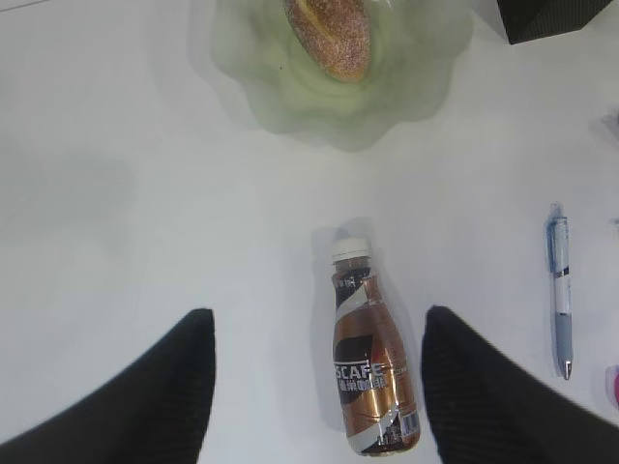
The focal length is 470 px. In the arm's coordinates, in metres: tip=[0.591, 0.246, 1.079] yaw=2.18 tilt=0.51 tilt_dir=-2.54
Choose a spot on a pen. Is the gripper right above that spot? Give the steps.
Pen: at (559, 236)
Where the gripper would land: (311, 301)
Gap right in the picture ≈ 0.215 m
Gap up in the picture ≈ 0.061 m
Picture right, in the arm's axes = (cos(yaw), sin(yaw)) = (cos(2.18), sin(2.18)) = (-0.572, 0.820)
Picture up, in the arm's axes = (-sin(yaw), cos(yaw)) = (-0.820, -0.572)
Move = gap right · picture right + gap up · picture up = 0.215 · (-0.572, 0.820) + 0.061 · (-0.820, -0.572) = (-0.173, 0.141) m
Target = tip + move = (0.591, 0.246) + (-0.173, 0.141) = (0.418, 0.387) m
Distance to move = √((-0.173)² + 0.141²) = 0.223 m
Lined up (within 0.02 m)? 0.223 ≥ 0.02, so no
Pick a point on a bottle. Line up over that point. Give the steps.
Bottle: at (372, 376)
Where the gripper would land: (311, 301)
Gap right in the picture ≈ 0.047 m
Gap up in the picture ≈ -0.052 m
Picture right, in the arm's axes = (cos(yaw), sin(yaw)) = (cos(2.18), sin(2.18)) = (-0.572, 0.820)
Picture up, in the arm's axes = (-sin(yaw), cos(yaw)) = (-0.820, -0.572)
Move = gap right · picture right + gap up · picture up = 0.047 · (-0.572, 0.820) + (-0.052) · (-0.820, -0.572) = (0.016, 0.068) m
Target = tip + move = (0.591, 0.246) + (0.016, 0.068) = (0.607, 0.314) m
Distance to move = √(0.016² + 0.068²) = 0.070 m
Lined up already (within 0.02 m)? 0.070 ≥ 0.02, so no
